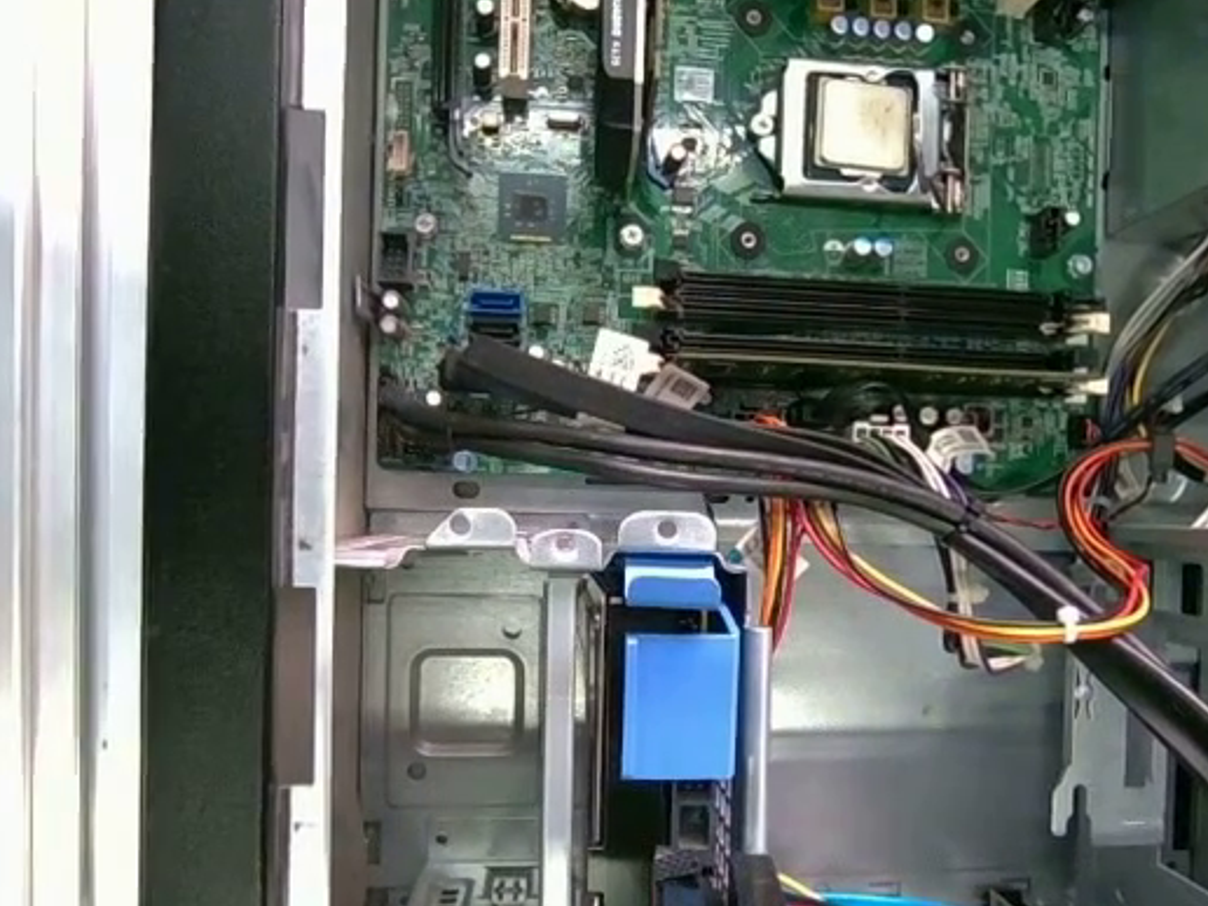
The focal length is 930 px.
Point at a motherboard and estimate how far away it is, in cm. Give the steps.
Pixel: (792, 179)
Endpoints: (378, 218), (1096, 218)
Size in pixels = 1096 − 378 = 718 px
Physical size ≈ 24.4 cm
Depth = focal length × physical size ÷ size in pixels = 930 × 24.4 ÷ 718 = 31.6 cm
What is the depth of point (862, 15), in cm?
30.9
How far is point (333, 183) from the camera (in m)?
0.15
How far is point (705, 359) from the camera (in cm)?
28.3
